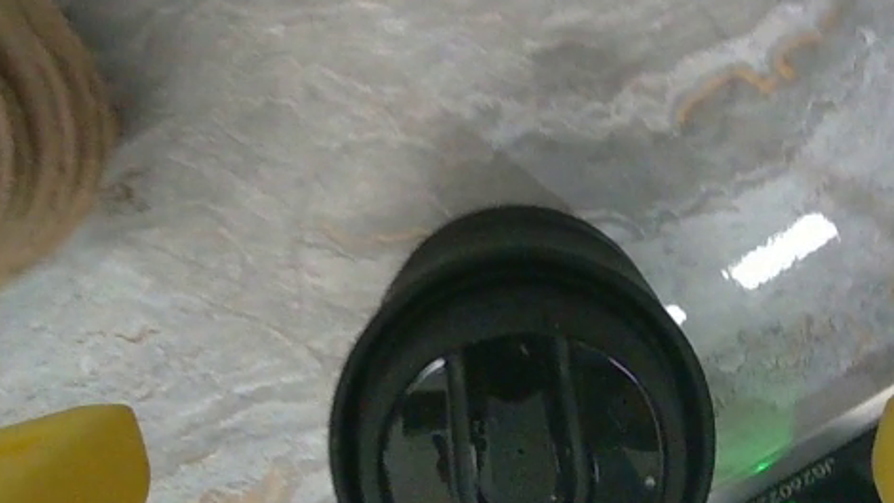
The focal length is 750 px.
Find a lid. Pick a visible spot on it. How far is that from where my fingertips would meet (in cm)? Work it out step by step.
Where the fingertips would meet: at (512, 437), depth ≈ 9.3 cm
Lid: at (525, 416), depth ≈ 15.8 cm
Ahead = object depth - fingertip depth = 15.8 - 9.3 = 6.5 cm
Right of the fingertips ≈ 0.3 cm
Down from the fingertips ≈ 2.0 cm
Total distance = √(ahead² + right² + down²) = √(6.5² + 0.3² + 2.0²) = 6.8 cm
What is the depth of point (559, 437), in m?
0.158
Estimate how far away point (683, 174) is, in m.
0.230
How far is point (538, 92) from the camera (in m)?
0.231
